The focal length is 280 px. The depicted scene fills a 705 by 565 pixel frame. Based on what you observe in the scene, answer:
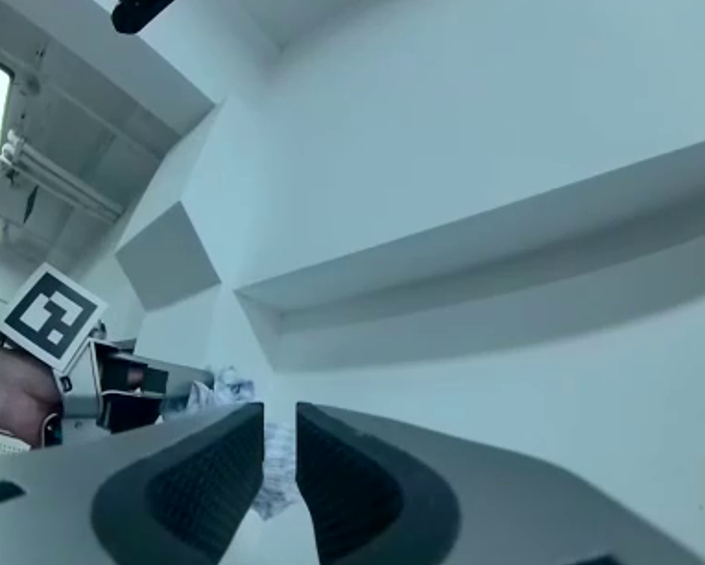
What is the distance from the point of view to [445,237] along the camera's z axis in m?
0.42

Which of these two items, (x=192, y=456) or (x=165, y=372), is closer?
(x=192, y=456)

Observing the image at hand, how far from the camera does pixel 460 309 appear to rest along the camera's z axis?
487 mm

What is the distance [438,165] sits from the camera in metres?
0.43

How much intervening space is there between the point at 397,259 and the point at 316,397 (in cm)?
31.0

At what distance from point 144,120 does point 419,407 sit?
241.8 cm

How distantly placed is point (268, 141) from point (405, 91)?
0.45m

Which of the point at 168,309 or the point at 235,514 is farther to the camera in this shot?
the point at 168,309

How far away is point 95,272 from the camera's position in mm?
1651

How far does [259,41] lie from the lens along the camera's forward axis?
1135 mm

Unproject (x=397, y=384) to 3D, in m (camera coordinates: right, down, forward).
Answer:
(0.082, 0.176, 0.482)

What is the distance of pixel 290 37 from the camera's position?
4.100 ft

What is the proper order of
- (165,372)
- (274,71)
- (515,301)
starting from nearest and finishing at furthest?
(165,372)
(515,301)
(274,71)

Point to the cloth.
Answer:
(240, 394)

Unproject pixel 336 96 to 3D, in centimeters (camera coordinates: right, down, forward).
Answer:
(-2.2, -51.5, 69.5)

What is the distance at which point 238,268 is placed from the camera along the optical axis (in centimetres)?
57.5

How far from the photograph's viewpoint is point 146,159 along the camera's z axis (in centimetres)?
181.9

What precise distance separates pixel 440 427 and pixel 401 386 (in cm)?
9.2
